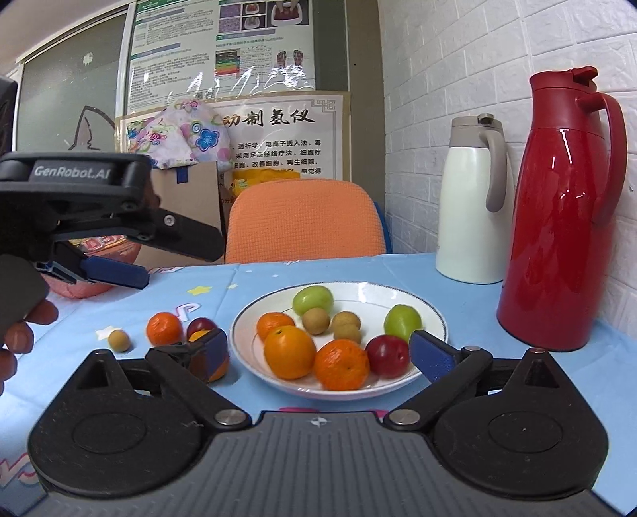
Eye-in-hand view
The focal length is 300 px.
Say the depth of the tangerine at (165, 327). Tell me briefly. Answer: Maybe 26.5 cm.
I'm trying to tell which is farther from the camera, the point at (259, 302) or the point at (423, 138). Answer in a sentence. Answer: I think the point at (423, 138).
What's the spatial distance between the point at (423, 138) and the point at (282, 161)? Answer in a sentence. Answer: It's about 53.1 cm.
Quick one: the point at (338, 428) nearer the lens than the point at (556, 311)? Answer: yes
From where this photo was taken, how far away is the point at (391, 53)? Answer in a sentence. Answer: It's roughly 83.6 cm from the lens.
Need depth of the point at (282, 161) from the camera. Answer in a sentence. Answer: The depth is 105.2 cm.
